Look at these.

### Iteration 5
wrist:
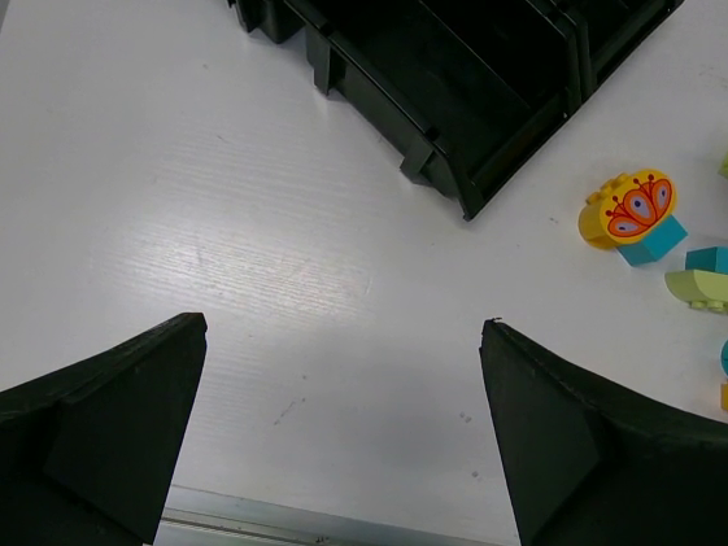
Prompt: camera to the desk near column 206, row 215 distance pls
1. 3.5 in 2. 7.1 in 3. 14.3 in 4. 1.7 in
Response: 3


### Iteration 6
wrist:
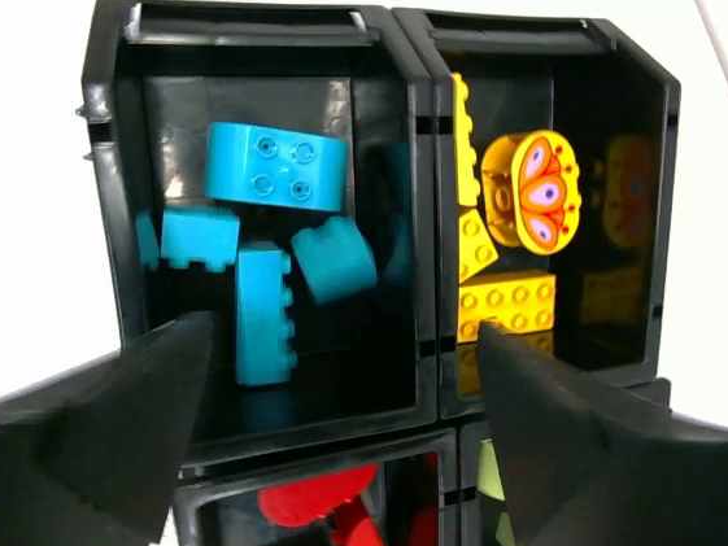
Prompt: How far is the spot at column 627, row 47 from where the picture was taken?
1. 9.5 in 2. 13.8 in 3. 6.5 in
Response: 1

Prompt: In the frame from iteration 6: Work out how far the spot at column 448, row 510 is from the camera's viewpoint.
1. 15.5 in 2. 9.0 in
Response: 2

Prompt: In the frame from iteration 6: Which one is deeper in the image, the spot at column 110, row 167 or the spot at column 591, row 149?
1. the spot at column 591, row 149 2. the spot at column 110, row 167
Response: 1

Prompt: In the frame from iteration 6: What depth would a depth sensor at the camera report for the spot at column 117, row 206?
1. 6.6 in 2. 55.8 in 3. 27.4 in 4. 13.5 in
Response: 1

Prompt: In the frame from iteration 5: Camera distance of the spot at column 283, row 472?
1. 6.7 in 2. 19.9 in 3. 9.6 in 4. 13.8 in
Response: 4

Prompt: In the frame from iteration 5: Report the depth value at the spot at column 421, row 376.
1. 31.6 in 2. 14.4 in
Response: 2

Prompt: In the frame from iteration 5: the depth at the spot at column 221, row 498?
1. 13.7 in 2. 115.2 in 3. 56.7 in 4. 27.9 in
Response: 1

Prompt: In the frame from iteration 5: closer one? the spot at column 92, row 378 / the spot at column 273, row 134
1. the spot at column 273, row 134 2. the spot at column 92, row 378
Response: 2

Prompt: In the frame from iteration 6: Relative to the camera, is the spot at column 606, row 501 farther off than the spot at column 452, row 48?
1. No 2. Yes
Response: 1

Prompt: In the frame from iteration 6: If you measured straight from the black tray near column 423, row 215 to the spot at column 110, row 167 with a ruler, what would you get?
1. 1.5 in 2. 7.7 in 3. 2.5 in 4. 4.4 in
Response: 4

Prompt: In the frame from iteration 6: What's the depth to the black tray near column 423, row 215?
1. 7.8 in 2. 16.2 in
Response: 1

